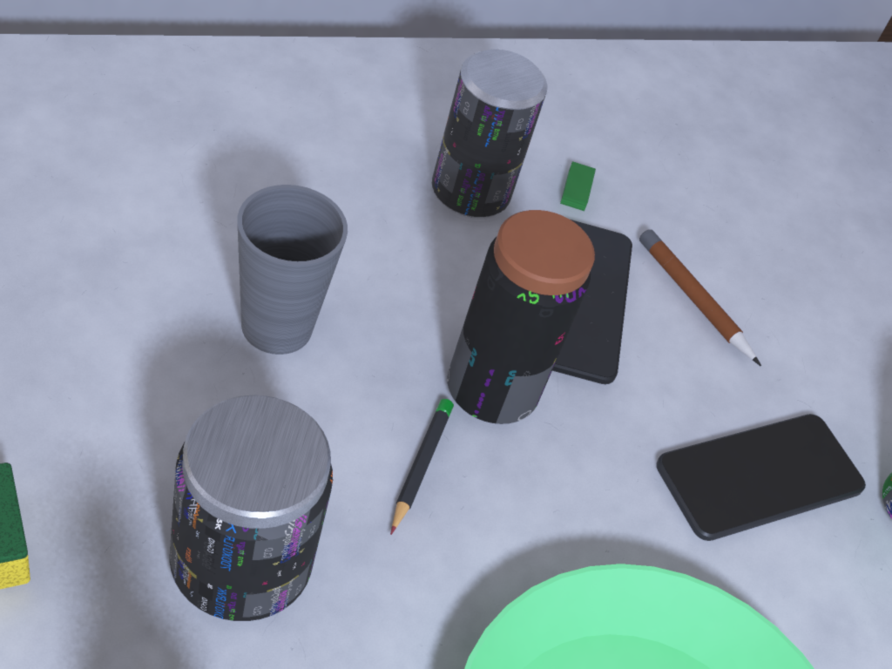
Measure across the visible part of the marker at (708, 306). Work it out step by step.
Real span ≈ 14.4 cm
Edge pixels: (643, 232), (760, 365)
Apparent span = √((760 − 643)² + (365 − 232)²) = 177 px
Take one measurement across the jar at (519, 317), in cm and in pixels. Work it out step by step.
Real span ≈ 6.5 cm
Edge pixels: (471, 301), (567, 333)
Apparent span = √((567 − 471)² + (333 − 301)²) = 101 px
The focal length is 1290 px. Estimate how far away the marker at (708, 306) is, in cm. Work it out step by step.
Depth = focal length × real span ÷ apparent span = 1290 × 14.4 ÷ 177 = 104.9 cm
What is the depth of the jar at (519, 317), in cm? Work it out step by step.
Depth = focal length × real span ÷ apparent span = 1290 × 6.5 ÷ 101 = 83.0 cm
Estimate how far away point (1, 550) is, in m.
0.725
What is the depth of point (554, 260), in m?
0.793
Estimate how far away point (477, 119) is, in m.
0.946
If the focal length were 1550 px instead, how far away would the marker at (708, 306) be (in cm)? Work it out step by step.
Depth = focal length × real span ÷ apparent span = 1550 × 14.4 ÷ 177 = 126.1 cm
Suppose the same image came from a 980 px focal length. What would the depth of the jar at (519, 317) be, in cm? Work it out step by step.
Depth = focal length × real span ÷ apparent span = 980 × 6.5 ÷ 101 = 63.1 cm
